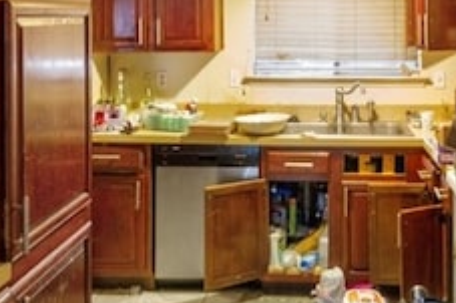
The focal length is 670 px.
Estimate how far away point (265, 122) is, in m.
3.879
